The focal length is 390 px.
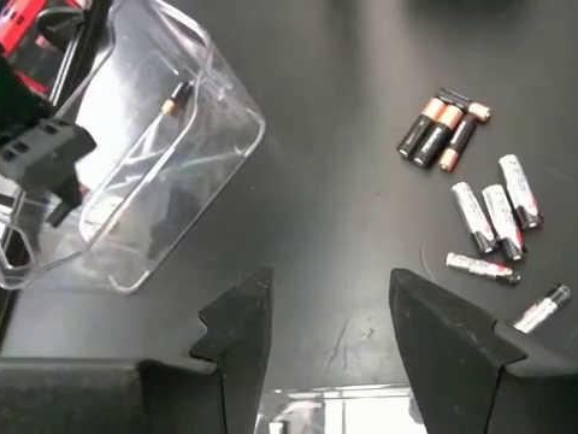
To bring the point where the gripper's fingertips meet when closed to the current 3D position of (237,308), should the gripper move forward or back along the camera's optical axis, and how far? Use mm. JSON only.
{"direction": "back", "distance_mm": 31}

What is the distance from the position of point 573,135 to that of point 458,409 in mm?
258

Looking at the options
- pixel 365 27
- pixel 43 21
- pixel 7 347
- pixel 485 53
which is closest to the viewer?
pixel 485 53

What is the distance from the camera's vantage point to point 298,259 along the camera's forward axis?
0.314m

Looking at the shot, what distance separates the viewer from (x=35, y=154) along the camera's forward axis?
251 mm

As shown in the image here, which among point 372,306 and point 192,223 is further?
point 192,223

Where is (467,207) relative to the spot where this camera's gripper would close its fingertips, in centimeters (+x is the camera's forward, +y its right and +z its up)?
(14.9, 10.7, 2.6)

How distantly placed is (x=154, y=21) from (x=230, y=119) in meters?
0.151

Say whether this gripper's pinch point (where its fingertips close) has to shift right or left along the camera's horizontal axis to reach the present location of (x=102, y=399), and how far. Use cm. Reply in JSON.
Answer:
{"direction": "left", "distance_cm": 2.9}

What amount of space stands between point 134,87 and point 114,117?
0.148 feet

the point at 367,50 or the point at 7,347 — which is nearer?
the point at 367,50

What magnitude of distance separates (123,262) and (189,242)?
6.0cm

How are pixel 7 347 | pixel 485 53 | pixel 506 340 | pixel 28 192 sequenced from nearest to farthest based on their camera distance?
pixel 506 340 → pixel 28 192 → pixel 485 53 → pixel 7 347

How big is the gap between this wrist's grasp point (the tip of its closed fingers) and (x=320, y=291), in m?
0.191

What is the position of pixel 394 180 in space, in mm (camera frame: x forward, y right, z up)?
(299, 81, 28)

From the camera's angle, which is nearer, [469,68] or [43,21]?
[469,68]

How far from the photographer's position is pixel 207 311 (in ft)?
0.251

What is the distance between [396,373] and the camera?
0.831 ft

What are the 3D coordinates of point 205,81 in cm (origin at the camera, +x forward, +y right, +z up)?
(30.3, -6.5, 10.5)

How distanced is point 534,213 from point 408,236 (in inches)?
3.14

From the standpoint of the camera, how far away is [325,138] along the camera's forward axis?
0.341m

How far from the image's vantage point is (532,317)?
22.4cm

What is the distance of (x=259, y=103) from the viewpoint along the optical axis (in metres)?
0.392

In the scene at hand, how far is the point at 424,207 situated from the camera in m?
0.281

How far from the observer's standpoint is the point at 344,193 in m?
0.315

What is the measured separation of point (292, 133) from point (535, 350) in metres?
0.317

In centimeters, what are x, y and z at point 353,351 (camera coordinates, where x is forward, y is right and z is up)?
(27.0, 4.5, -9.4)
